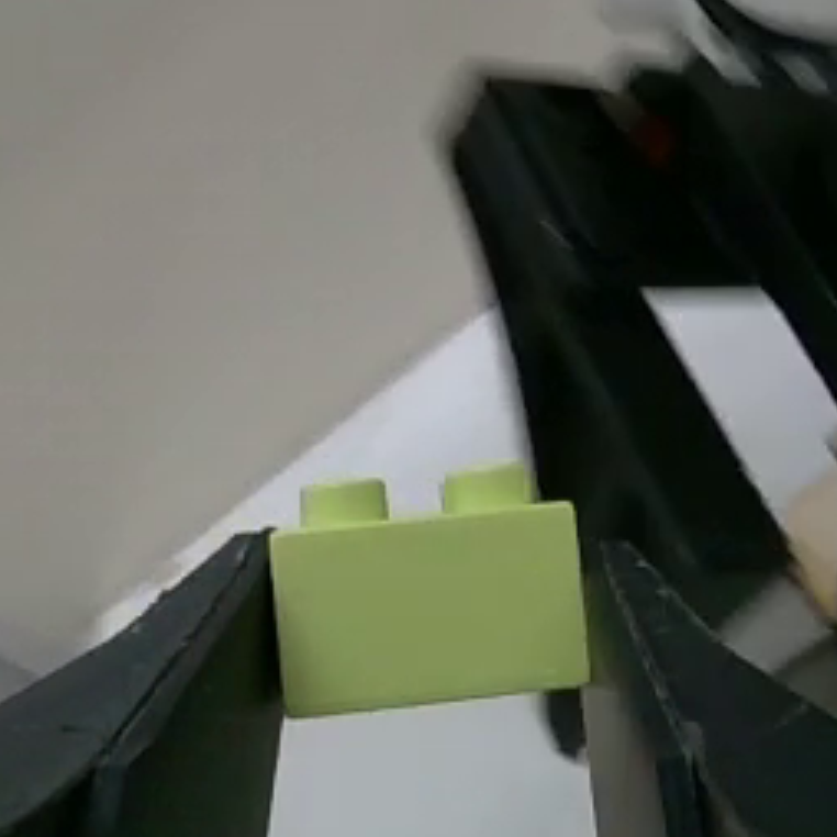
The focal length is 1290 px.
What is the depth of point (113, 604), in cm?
77.6
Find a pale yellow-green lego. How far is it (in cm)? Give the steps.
Position in the image: (453, 604)
Edges: (273, 605), (578, 572)
Size in the image = sqrt((578 - 273)**2 + (605 - 572)**2) = 307 px
True size ~ 3.2 cm
Distance = focal length * true size / size in the image = 1290 * 3.2 / 307 = 13.4 cm
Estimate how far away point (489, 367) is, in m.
0.660
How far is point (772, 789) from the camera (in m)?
0.076
